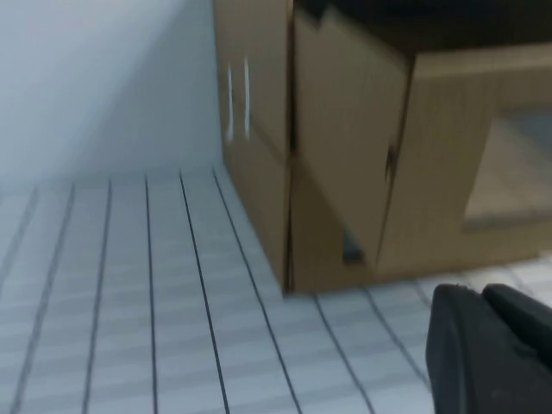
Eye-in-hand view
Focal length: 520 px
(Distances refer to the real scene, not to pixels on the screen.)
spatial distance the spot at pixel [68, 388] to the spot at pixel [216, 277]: 16.7 cm
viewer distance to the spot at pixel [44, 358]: 40.2 cm
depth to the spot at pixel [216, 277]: 49.8 cm
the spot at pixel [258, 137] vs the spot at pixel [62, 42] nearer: the spot at pixel [258, 137]
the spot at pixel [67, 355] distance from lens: 40.4 cm
